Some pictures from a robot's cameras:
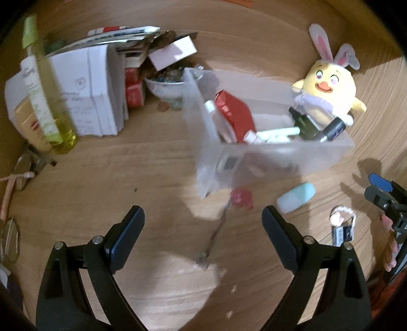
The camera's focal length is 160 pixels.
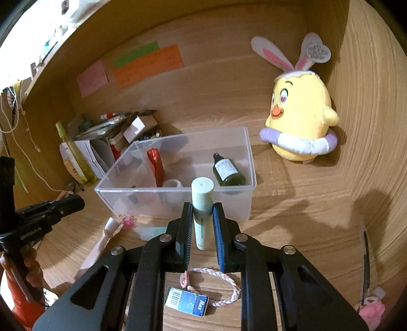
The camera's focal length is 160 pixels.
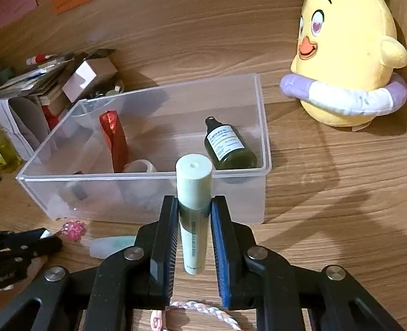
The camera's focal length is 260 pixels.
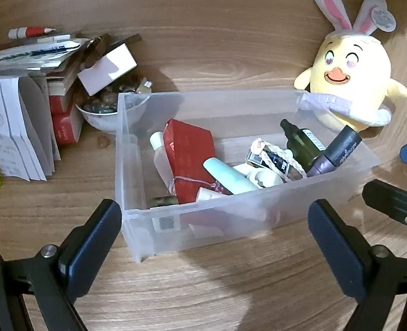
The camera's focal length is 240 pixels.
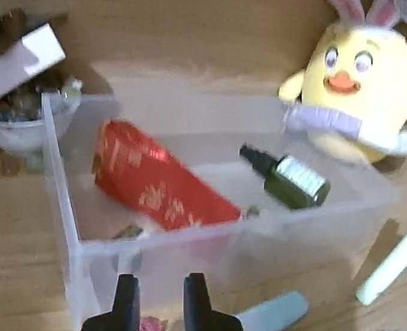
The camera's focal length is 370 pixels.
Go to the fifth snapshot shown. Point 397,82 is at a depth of 378 millimeters.
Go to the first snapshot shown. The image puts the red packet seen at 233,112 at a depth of 207 millimeters.
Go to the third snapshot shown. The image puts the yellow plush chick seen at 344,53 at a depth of 208 millimeters.
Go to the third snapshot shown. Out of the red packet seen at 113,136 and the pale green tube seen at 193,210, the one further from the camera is the red packet.
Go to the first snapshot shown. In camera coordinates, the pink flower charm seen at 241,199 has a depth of 171 millimeters.
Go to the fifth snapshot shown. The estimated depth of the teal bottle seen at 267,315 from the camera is 228 millimeters.
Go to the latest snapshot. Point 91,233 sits 267 millimeters from the camera.
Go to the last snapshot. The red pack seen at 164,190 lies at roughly 272 millimeters from the camera.
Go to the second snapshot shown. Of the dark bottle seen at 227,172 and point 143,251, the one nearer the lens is point 143,251.
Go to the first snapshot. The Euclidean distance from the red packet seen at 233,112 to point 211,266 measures 191 millimeters.
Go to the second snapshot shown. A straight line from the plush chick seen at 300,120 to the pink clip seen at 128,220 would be 350 millimeters long.
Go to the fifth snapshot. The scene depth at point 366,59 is 383 millimeters.
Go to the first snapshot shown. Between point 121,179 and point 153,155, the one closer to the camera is point 121,179.
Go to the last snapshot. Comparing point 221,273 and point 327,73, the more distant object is point 327,73.
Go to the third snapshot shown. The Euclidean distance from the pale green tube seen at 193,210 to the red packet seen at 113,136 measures 226 millimeters.
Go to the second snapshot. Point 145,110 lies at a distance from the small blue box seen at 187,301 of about 424 millimeters.
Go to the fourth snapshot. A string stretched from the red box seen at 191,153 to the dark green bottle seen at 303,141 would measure 146 millimeters.
